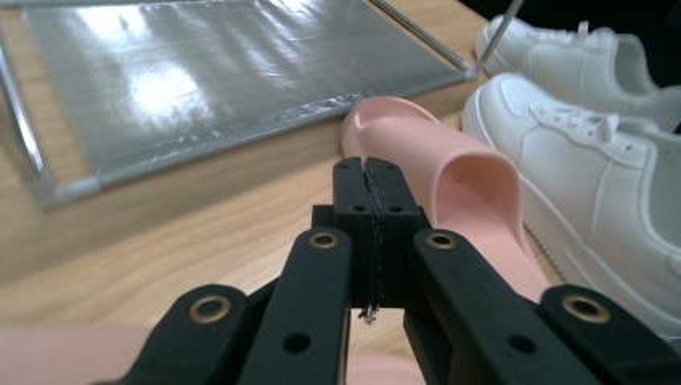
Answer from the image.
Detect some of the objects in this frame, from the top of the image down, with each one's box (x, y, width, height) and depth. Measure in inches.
white sneaker: [475, 16, 206, 116]; 14.4 in
white sneaker: [463, 74, 218, 266]; 9.9 in
pink slide sandal: [342, 96, 207, 206]; 11.6 in
pink slide sandal: [0, 326, 426, 59]; 6.9 in

